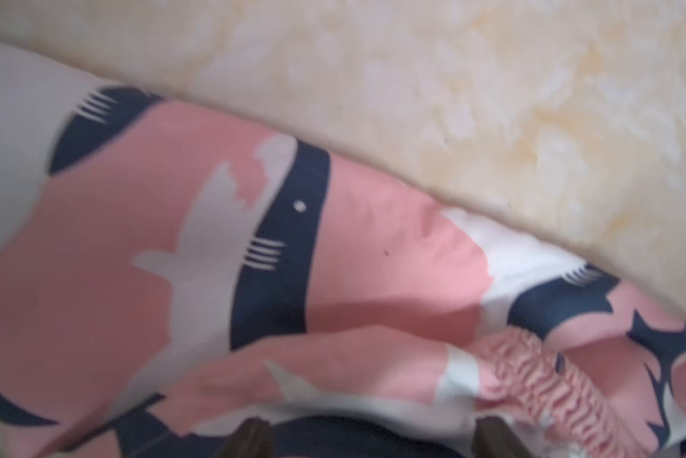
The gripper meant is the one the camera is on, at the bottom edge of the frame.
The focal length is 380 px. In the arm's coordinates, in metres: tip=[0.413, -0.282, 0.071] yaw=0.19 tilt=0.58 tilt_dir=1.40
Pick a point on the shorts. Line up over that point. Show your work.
Shorts: at (172, 241)
Where the gripper would land: (349, 404)
Offset right in the picture ~ -0.056 m
Offset up in the picture ~ 0.047 m
Picture right, in the arm's axes = (cos(yaw), sin(yaw)) = (cos(0.19), sin(0.19)) = (0.982, 0.189)
Picture up, in the arm's axes = (-sin(yaw), cos(yaw)) = (-0.189, 0.982)
Move = offset right * picture right + offset up * picture up = -0.056 * (0.982, 0.189) + 0.047 * (-0.189, 0.982) = (-0.064, 0.036) m
Goal = tip + move = (0.413, -0.282) + (-0.064, 0.036) = (0.349, -0.246) m
Length of the move = sqrt((-0.064)**2 + 0.036**2) = 0.073 m
Lined up before the move (within 0.02 m)? 0.073 >= 0.02, so no
